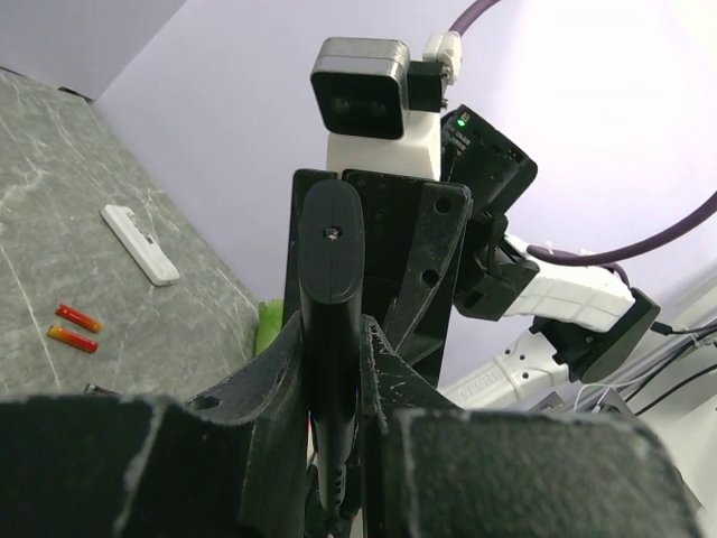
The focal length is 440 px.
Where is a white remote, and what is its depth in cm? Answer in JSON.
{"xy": [120, 218], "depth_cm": 58.4}
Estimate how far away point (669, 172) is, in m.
0.73
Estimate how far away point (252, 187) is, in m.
0.81
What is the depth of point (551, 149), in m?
0.75
